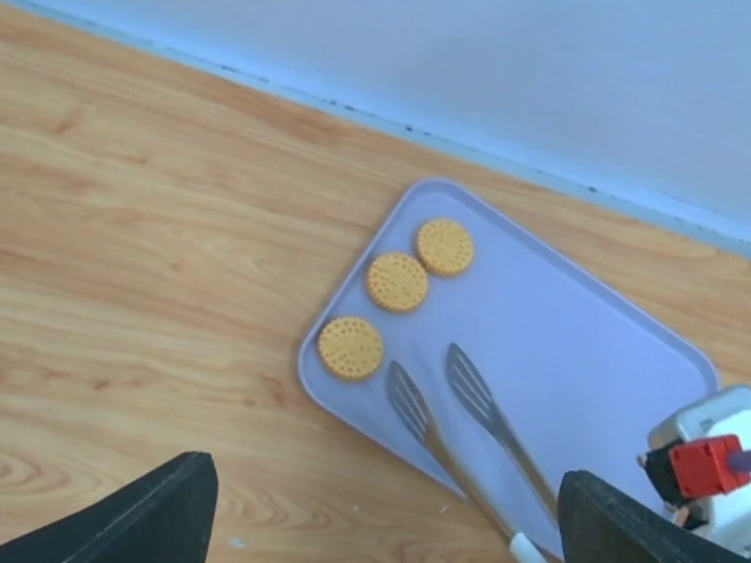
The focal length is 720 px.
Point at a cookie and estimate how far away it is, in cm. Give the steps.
Location: (347, 340)
Edges: (317, 349), (382, 349)
Size in the image = 382 - 317 = 65 px
Physical size ≈ 4.7 cm
Distance = focal length × physical size / size in the image = 720 × 4.7 / 65 = 52.1 cm
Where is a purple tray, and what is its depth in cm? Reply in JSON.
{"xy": [591, 372], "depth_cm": 57.2}
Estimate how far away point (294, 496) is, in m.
0.480
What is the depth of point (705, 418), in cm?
26.4
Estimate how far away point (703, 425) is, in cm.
26.3
